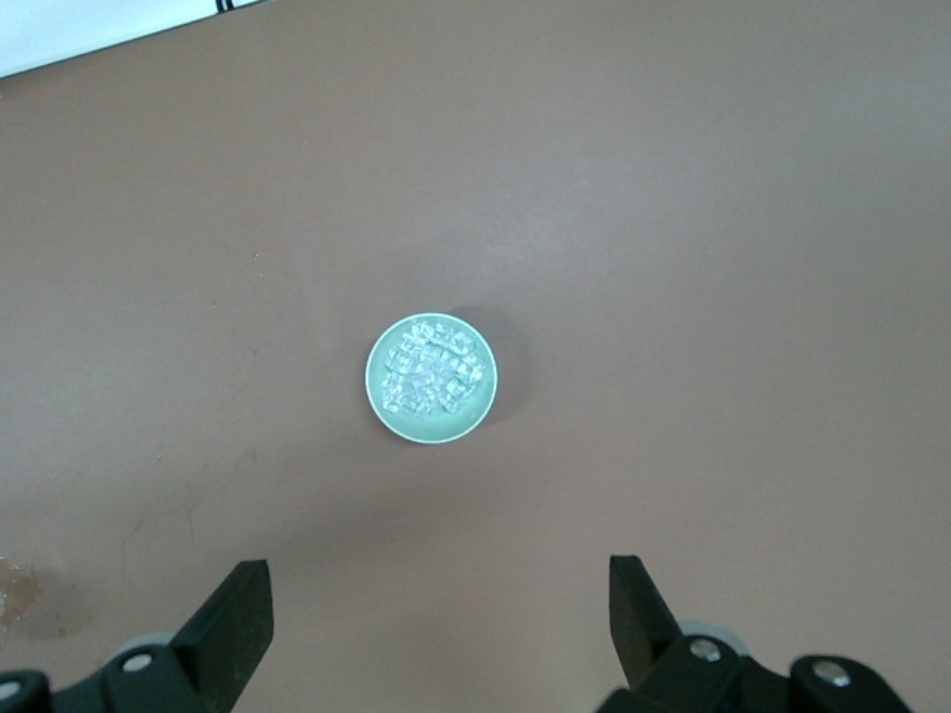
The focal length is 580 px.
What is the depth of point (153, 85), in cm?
60.5
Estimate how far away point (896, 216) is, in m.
0.63
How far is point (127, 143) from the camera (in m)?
0.61
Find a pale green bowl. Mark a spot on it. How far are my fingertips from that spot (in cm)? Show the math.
Where the fingertips would meet: at (441, 568), depth ≈ 16.4 cm
Pale green bowl: at (443, 427), depth ≈ 61.0 cm
Ahead = object depth − fingertip depth = 61.0 − 16.4 = 44.6 cm
Right of the fingertips ≈ -2.7 cm
Down from the fingertips ≈ 1.2 cm
Total distance = √(ahead² + right² + down²) = √(44.6² + (-2.7)² + 1.2²) = 44.7 cm
